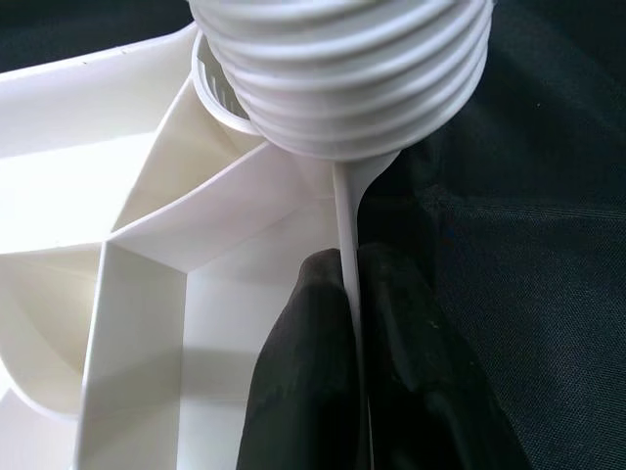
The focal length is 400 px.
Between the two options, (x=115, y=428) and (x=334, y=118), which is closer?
(x=334, y=118)

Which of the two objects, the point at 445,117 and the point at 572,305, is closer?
the point at 445,117

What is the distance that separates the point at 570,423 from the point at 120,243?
13.3 cm

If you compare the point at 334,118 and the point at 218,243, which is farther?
the point at 218,243

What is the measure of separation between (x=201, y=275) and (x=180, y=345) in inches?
0.97

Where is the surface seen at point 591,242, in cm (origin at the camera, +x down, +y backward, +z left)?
(0.3, -10.7, -7.7)

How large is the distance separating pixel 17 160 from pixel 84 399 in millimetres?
145

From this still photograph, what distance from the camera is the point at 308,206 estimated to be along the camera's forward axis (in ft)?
0.437

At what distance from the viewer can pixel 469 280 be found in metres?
0.112

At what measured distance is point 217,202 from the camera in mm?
115

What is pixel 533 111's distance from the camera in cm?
12.2

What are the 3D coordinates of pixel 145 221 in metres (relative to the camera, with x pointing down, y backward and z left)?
(-0.003, -0.113, 0.049)

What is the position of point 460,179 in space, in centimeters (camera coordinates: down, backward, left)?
(-1.6, -12.1, -4.5)

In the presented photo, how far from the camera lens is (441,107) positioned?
68 mm

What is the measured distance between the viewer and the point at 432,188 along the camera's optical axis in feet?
0.402

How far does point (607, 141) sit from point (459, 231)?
0.165 feet

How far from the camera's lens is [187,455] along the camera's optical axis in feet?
0.396

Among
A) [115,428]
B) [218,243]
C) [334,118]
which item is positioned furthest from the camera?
[218,243]

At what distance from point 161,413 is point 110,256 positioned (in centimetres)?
5.0

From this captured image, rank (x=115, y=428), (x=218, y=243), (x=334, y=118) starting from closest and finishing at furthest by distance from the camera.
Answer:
1. (x=334, y=118)
2. (x=115, y=428)
3. (x=218, y=243)

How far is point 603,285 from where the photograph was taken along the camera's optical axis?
10.3 cm

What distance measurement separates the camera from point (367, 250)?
86 millimetres

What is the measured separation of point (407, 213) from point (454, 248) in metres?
0.017
